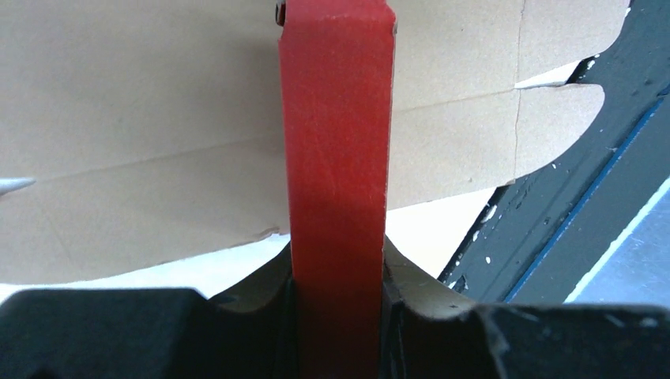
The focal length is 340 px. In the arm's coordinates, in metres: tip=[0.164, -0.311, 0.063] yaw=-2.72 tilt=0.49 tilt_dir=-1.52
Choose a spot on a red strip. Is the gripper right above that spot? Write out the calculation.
Red strip: at (338, 37)
Going straight down, the gripper lands at: (324, 188)
Gap right in the picture ≈ -0.011 m, after correcting for the viewing angle (in raw pixels, the point is right of the landing spot)
Gap up in the picture ≈ 0.078 m
Picture right, in the arm's axes = (cos(yaw), sin(yaw)) = (cos(-2.72), sin(-2.72)) = (-0.912, -0.409)
Picture up, in the arm's axes = (-sin(yaw), cos(yaw)) = (0.409, -0.912)
Move = gap right × picture right + gap up × picture up = -0.011 × (-0.912, -0.409) + 0.078 × (0.409, -0.912) = (0.042, -0.067) m
Goal = tip + move = (0.164, -0.311) + (0.042, -0.067) = (0.206, -0.378) m
Distance to move = √(0.042² + (-0.067)²) = 0.079 m
Lined up (within 0.02 m)? 0.079 ≥ 0.02, so no
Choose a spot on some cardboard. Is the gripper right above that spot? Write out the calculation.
Cardboard: at (141, 116)
Going straight down, the gripper lands at: (324, 188)
Gap right in the picture ≈ -0.087 m
Gap up in the picture ≈ 0.046 m
Picture right, in the arm's axes = (cos(yaw), sin(yaw)) = (cos(-2.72), sin(-2.72)) = (-0.912, -0.409)
Picture up, in the arm's axes = (-sin(yaw), cos(yaw)) = (0.409, -0.912)
Move = gap right × picture right + gap up × picture up = -0.087 × (-0.912, -0.409) + 0.046 × (0.409, -0.912) = (0.098, -0.006) m
Goal = tip + move = (0.164, -0.311) + (0.098, -0.006) = (0.262, -0.317) m
Distance to move = √(0.098² + (-0.006)²) = 0.098 m
Lined up (within 0.02 m)? 0.098 ≥ 0.02, so no
